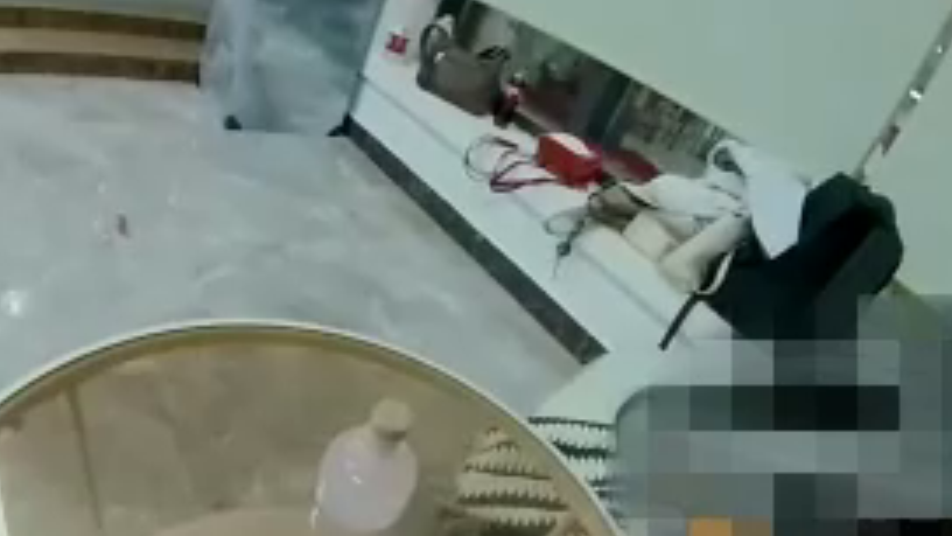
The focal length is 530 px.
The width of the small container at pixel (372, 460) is 7.6 centimetres.
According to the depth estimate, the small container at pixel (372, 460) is 37.9 centimetres from the camera.
